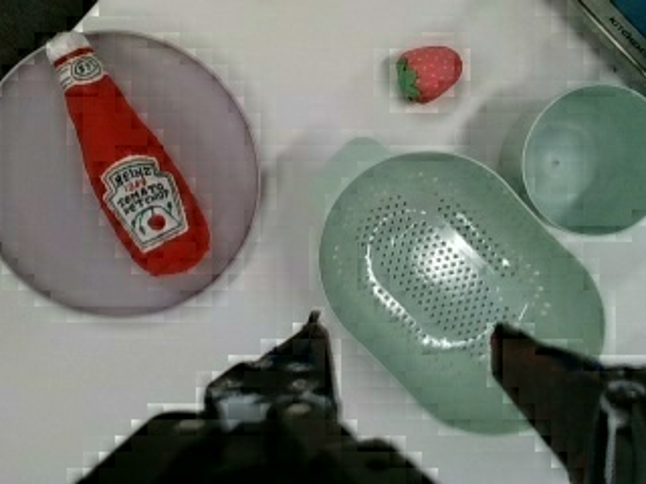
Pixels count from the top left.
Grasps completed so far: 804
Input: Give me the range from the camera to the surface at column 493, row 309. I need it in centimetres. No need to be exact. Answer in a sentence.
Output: Relative to the camera, the surface at column 493, row 309 sits at a depth of 55 cm.
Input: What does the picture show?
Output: A robot gripper is over a white surface with a red ketchup bottle on a round plate, a strawberry, a green colander and a green cup or bowl.
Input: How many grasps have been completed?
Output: So far, 804 grasps have been completed.
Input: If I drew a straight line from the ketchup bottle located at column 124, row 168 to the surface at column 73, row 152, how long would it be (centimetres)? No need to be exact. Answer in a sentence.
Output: The estimated distance from the surface at column 73, row 152 to the ketchup bottle located at column 124, row 168 is 8 cm.
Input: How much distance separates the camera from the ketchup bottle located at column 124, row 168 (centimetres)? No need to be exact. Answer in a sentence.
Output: The z-distance from the camera to the ketchup bottle located at column 124, row 168 is 50 cm.
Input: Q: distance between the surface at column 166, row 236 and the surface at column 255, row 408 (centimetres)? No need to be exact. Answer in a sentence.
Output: Measured point to point, the surface at column 166, row 236 and the surface at column 255, row 408 are 41 cm apart.
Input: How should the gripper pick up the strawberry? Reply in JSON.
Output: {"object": "strawberry", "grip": "close the jaws gently around its sides", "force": "light", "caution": "avoid squeezing it hard"}
